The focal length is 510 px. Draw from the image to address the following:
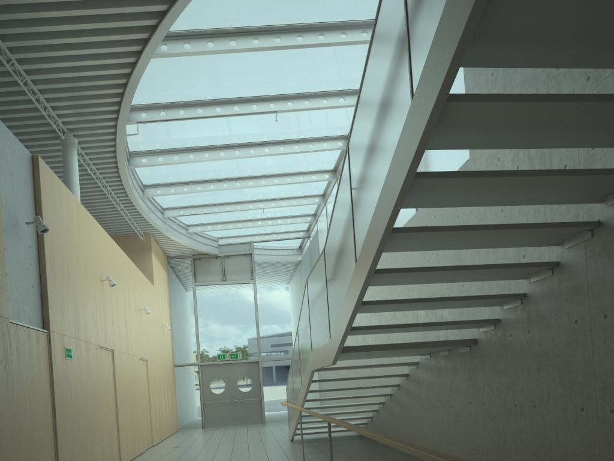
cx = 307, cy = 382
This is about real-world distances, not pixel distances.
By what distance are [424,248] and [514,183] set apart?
0.85 metres

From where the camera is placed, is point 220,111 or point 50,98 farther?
point 220,111

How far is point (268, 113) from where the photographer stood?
853cm

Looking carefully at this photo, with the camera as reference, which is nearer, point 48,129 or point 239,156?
point 48,129

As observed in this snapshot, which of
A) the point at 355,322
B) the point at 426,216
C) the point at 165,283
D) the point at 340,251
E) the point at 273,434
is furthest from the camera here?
the point at 165,283

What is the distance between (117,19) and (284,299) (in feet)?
38.2

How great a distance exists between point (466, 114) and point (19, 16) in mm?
5292

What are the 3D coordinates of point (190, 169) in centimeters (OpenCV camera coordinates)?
(-250, -460, 1099)

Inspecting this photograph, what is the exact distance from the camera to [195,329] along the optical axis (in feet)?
54.8

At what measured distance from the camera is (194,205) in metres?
13.3

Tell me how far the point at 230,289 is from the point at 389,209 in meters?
14.3

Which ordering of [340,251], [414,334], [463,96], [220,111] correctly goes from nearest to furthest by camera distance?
[463,96], [340,251], [414,334], [220,111]

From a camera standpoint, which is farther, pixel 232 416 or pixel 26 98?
pixel 232 416

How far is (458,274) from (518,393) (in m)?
1.37

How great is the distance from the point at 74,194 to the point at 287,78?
3.76m

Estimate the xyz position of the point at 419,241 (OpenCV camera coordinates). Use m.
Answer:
(0.78, -0.99, 3.55)

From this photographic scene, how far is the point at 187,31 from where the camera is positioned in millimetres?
6580

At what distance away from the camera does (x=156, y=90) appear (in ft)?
25.7

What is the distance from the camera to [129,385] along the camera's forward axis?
32.4 ft

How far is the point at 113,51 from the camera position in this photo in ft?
19.8

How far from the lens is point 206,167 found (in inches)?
433

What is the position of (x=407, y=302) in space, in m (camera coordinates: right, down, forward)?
(0.85, -0.68, 4.33)

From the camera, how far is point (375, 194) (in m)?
3.38
